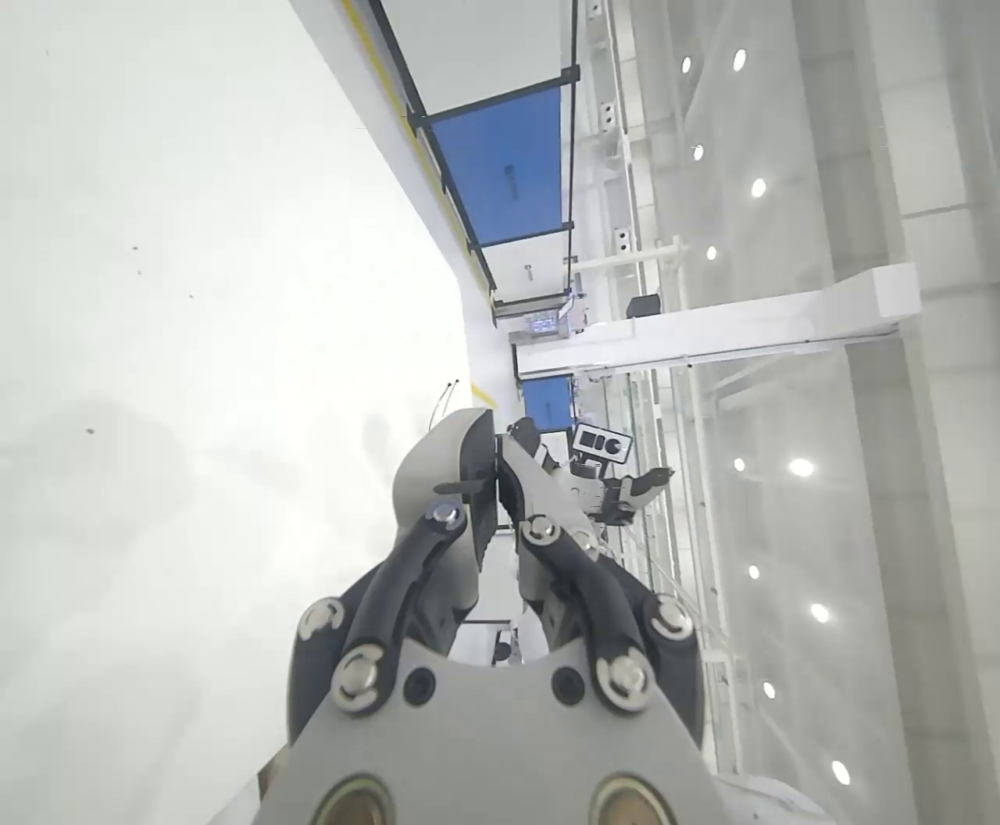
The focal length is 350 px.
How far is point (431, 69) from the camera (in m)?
1.358
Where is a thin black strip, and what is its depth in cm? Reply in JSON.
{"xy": [571, 73], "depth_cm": 138.8}
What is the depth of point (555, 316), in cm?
331.5
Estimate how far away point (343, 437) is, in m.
0.326
